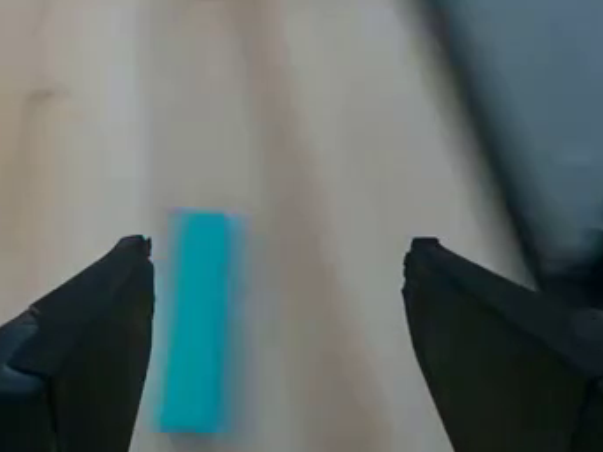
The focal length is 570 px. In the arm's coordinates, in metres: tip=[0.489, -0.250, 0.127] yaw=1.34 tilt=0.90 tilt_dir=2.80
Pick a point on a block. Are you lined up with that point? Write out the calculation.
Block: at (196, 316)
Going straight down, the gripper lands at: (218, 371)
Offset right in the picture ~ -0.009 m
Offset up in the picture ~ 0.020 m
Picture right, in the arm's axes = (cos(yaw), sin(yaw)) = (cos(1.34), sin(1.34)) = (0.229, 0.973)
Picture up, in the arm's axes = (-sin(yaw), cos(yaw)) = (-0.973, 0.229)
Move = offset right * picture right + offset up * picture up = -0.009 * (0.229, 0.973) + 0.020 * (-0.973, 0.229) = (-0.022, -0.004) m
Target = tip + move = (0.489, -0.250) + (-0.022, -0.004) = (0.467, -0.254) m
Distance to move = sqrt((-0.022)**2 + (-0.004)**2) = 0.022 m
Lined up (within 0.02 m)? 0.022 >= 0.02, so no
